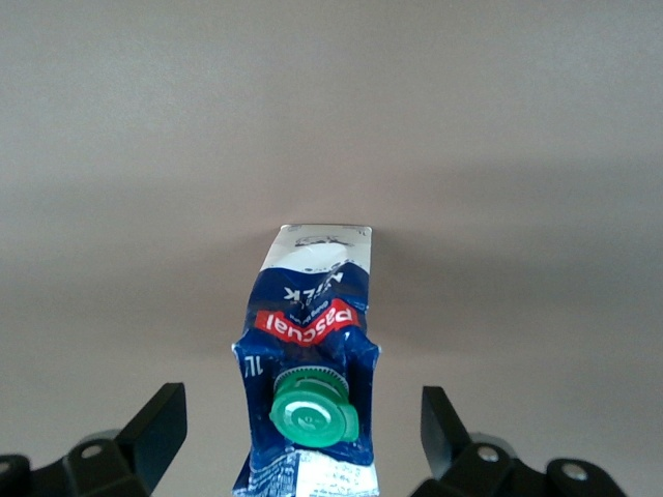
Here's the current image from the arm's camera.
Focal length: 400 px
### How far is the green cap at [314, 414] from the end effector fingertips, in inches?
0.6in.

